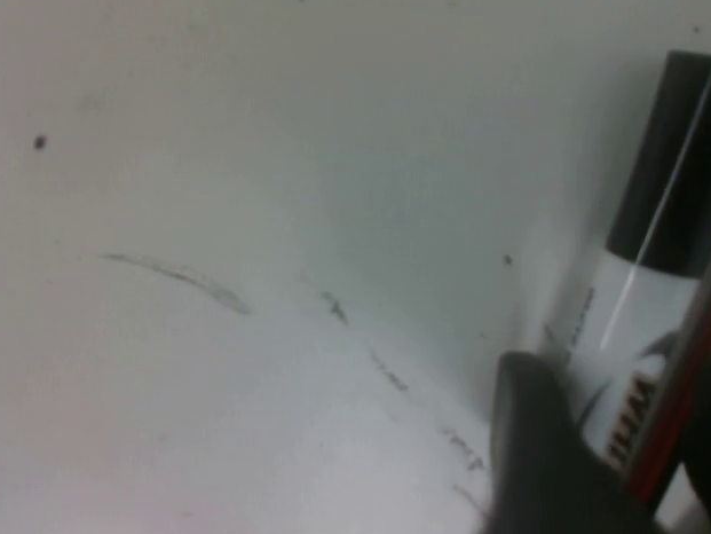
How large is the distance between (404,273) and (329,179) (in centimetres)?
2.3

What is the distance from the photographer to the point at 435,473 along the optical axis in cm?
14.2

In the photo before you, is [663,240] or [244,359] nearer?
[663,240]

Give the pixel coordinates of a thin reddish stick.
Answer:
(676, 401)

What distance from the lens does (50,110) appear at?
115 mm

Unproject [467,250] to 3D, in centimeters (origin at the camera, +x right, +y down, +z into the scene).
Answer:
(2.1, -0.3, 12.9)

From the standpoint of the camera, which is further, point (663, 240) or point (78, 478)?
point (78, 478)

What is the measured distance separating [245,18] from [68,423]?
0.264 feet

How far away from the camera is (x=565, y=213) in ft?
0.421

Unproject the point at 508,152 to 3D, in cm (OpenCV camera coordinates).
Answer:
(2.7, -2.0, 12.4)

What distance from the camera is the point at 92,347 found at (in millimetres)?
128

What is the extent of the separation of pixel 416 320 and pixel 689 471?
5.3cm

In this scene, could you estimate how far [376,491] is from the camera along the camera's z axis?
5.54 inches

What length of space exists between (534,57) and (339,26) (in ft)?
0.111

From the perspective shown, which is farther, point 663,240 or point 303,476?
point 303,476

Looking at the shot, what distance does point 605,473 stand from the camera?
0.077 metres

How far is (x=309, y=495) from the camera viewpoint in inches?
5.57

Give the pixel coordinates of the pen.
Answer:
[631, 298]

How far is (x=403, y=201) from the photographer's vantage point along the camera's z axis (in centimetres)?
12.6
